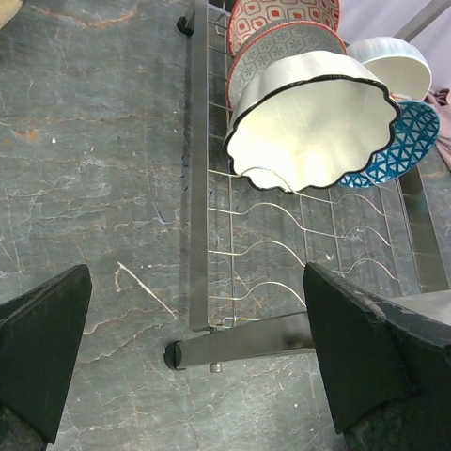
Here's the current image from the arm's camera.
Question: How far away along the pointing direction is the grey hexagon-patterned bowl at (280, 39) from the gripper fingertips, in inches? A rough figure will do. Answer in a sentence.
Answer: In the pointing direction, the distance still to close between the jaws and the grey hexagon-patterned bowl at (280, 39) is 10 inches.

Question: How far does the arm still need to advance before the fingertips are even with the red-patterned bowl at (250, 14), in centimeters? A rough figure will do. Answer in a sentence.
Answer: Only counting the approach direction, the red-patterned bowl at (250, 14) is forward of the fingertip plane by 36 centimeters.

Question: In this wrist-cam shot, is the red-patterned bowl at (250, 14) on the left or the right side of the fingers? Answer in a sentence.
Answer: To line up with the red-patterned bowl at (250, 14), the gripper must shift right.

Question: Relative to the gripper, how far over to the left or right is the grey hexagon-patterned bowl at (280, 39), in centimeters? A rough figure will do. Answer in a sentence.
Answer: Centering the tool tip on the grey hexagon-patterned bowl at (280, 39) calls for a sideways translation of 7 centimeters right.

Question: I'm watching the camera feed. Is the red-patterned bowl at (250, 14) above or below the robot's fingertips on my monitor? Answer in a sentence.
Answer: The red-patterned bowl at (250, 14) appears above the robot's fingertips in the picture.

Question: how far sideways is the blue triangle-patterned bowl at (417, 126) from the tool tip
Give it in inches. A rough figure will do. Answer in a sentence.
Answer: I need to move sideways to line up with the blue triangle-patterned bowl at (417, 126), and the move is 9 inches right.

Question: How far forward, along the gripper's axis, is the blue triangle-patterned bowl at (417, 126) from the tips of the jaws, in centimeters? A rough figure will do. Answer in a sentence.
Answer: Along the tool axis, the blue triangle-patterned bowl at (417, 126) sits beyond the tool tip by 24 centimeters.

